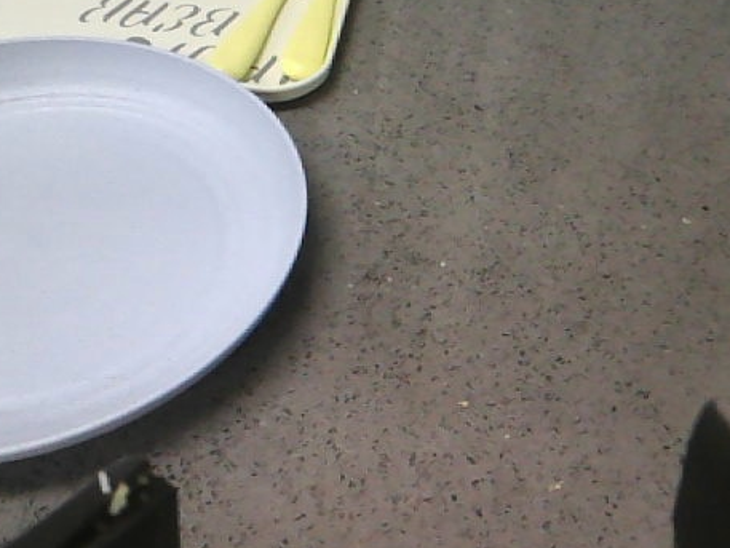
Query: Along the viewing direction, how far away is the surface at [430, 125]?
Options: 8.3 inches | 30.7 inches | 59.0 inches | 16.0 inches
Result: 16.0 inches
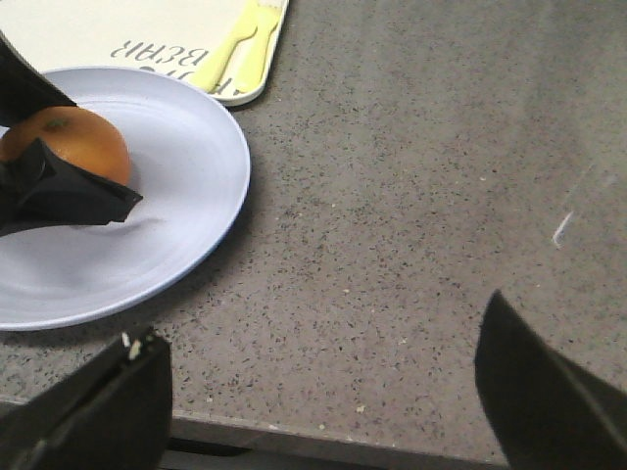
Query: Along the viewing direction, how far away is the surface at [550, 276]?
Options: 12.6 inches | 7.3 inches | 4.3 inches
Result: 12.6 inches
